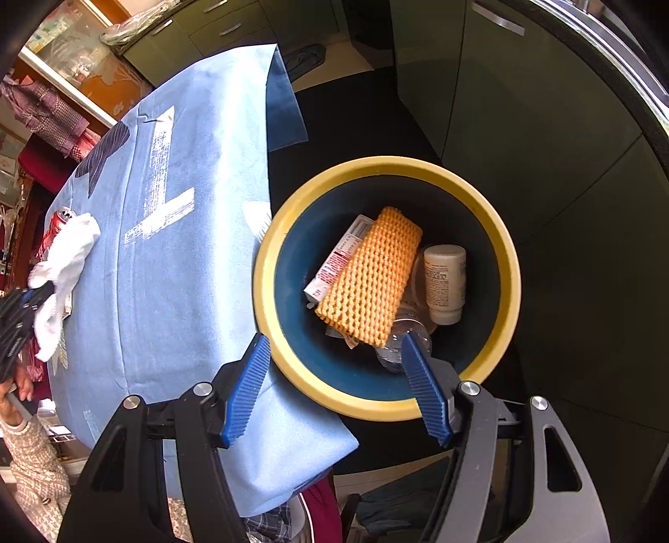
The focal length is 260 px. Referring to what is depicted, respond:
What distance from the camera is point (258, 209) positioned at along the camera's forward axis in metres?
0.248

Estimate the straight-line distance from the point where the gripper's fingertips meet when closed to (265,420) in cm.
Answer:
10.9

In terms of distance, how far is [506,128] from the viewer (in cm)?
37.2

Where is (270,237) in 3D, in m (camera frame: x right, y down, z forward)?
(-0.057, -0.035, 0.228)

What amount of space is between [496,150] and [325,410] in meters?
0.604

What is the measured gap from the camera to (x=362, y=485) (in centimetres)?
73.0

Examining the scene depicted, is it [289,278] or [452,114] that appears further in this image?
[452,114]

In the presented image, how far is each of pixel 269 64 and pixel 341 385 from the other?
1.474 ft

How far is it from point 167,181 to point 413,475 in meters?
1.055

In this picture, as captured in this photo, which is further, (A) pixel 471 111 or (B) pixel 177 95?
(A) pixel 471 111

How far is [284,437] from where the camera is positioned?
183 millimetres

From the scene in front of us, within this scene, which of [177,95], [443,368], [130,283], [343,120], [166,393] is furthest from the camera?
[343,120]

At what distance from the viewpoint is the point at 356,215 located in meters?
0.290

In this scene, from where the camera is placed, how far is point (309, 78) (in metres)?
1.141

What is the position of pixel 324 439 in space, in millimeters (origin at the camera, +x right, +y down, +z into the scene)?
(-8, 143, 193)

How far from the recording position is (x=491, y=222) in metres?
0.190

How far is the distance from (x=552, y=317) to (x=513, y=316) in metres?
0.429

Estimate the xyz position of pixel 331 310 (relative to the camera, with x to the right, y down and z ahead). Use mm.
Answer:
(-1, 32, 243)

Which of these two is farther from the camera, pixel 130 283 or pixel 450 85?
pixel 450 85

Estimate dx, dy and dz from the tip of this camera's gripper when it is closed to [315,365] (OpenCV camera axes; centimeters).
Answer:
(-1.7, 4.3, 9.3)

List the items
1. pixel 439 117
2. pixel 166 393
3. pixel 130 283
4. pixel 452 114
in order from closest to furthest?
pixel 166 393, pixel 130 283, pixel 452 114, pixel 439 117

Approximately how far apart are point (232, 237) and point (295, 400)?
0.151 meters

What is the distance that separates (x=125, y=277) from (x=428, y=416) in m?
0.297

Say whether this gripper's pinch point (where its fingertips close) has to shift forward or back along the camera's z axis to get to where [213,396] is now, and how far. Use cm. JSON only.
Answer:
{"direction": "back", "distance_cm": 6.0}

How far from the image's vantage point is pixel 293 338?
23.4 centimetres

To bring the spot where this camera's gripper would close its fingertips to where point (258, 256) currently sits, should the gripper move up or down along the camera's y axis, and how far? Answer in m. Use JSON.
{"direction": "up", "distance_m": 0.055}

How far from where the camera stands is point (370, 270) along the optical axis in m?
0.252
